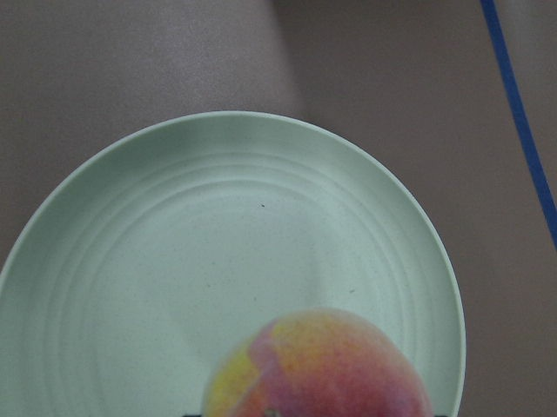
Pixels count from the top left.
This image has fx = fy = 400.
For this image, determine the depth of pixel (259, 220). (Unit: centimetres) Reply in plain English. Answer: From where the picture was taken, pixel (259, 220) is about 22.6 cm away.
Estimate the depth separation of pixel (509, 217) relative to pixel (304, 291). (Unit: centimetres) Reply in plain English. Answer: Depth-wise, pixel (509, 217) exceeds pixel (304, 291) by 3.4 cm.
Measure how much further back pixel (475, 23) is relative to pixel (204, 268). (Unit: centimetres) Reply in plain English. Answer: Relative to the camera, pixel (475, 23) is deeper than pixel (204, 268) by 5.9 cm.
